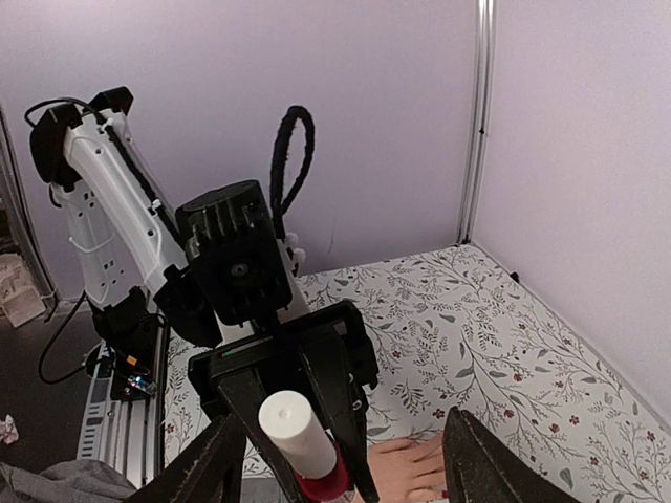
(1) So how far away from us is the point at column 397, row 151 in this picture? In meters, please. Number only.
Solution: 0.746
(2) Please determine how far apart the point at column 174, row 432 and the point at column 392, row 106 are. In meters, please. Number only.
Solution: 0.701
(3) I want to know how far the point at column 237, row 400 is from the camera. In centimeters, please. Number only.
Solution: 15.0
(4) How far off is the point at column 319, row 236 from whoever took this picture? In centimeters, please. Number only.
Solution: 79.0
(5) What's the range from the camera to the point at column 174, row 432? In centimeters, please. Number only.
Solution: 41.7
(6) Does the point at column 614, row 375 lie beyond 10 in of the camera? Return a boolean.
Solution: True
